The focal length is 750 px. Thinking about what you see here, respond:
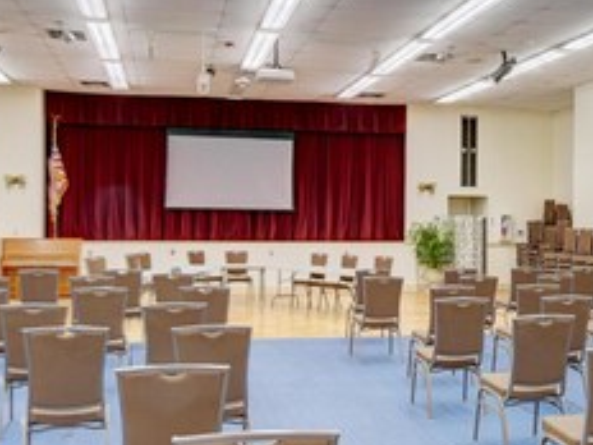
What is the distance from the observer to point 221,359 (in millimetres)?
4278

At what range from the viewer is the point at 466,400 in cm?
639

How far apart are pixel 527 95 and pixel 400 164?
316 cm

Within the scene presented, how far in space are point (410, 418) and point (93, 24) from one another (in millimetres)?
6750

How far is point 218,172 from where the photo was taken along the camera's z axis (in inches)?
631

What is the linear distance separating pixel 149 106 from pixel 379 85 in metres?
4.86

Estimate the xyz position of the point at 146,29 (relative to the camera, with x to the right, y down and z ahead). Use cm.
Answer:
(-196, -256, 1015)

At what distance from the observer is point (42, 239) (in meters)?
14.5

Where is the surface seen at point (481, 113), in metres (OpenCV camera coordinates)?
(4.17, -2.42, 16.61)

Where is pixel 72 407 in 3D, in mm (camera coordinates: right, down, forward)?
(-1239, 1039, 4277)

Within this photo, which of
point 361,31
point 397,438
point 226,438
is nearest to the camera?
point 226,438

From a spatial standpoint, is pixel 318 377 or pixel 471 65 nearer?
pixel 318 377

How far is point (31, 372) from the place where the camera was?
415 centimetres

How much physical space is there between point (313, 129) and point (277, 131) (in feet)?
2.56

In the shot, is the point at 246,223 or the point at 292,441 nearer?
the point at 292,441

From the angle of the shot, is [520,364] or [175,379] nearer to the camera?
[175,379]

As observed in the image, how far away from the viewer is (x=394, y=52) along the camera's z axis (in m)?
11.2

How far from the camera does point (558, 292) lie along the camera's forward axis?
23.9 ft

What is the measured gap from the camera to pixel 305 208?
16.5 meters

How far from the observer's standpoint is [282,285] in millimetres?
16384

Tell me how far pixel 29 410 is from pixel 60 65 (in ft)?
30.8

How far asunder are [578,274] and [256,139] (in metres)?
8.99

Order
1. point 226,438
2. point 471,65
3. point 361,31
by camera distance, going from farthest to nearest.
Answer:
point 471,65, point 361,31, point 226,438
